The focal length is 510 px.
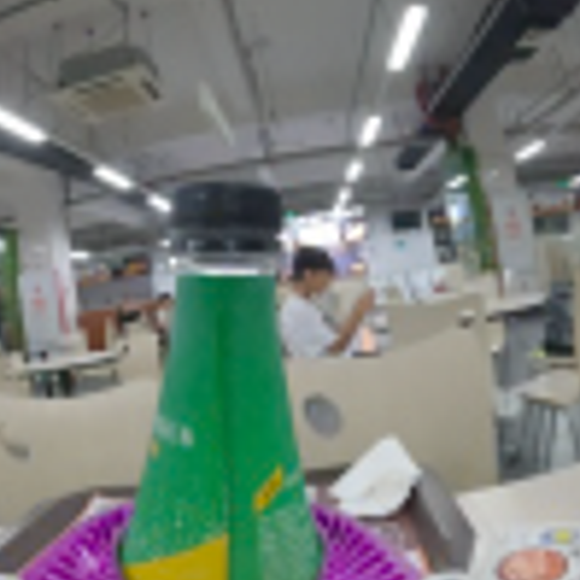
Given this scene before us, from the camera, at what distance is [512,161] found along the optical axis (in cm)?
671.7

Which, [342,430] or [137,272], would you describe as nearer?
[342,430]

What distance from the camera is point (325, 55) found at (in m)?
5.113

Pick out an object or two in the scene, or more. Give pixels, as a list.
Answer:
- upright green bottle (225,477)

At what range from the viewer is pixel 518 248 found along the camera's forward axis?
6593 millimetres

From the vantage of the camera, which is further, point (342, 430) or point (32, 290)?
point (32, 290)

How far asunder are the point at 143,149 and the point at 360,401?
264.75 inches

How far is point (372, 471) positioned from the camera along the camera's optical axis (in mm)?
495

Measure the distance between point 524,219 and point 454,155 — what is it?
1.366m

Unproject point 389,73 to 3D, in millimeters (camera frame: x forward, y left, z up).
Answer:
(4249, -933, 1933)

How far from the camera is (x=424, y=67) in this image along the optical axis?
19.016 ft

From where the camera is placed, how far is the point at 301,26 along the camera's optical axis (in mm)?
4497

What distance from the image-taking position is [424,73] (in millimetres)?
5967

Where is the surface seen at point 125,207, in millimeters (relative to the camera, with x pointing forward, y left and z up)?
(7612, 2522, 1297)

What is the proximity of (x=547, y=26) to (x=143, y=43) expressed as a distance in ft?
12.549

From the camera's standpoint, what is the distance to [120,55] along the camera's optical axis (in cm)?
370.3

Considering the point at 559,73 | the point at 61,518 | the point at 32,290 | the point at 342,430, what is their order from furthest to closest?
1. the point at 32,290
2. the point at 559,73
3. the point at 342,430
4. the point at 61,518

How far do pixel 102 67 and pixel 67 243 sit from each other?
386.0 centimetres
